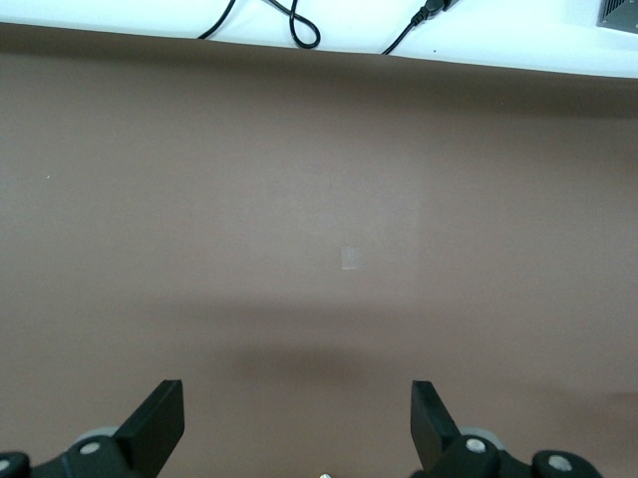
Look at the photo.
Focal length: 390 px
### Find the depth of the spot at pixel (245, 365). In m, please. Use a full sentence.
The depth of the spot at pixel (245, 365) is 0.517 meters.

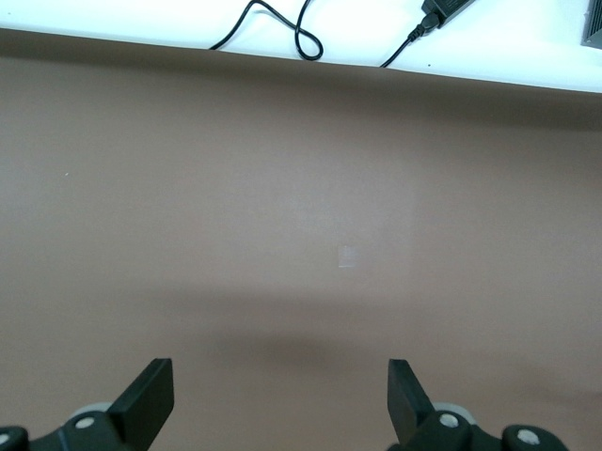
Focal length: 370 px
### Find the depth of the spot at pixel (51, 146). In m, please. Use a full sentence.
The depth of the spot at pixel (51, 146) is 0.521 meters.

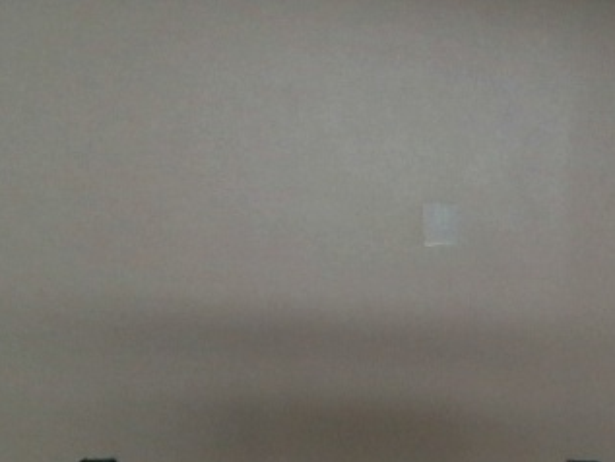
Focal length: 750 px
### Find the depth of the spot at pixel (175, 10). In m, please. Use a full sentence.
The depth of the spot at pixel (175, 10) is 0.543 meters.

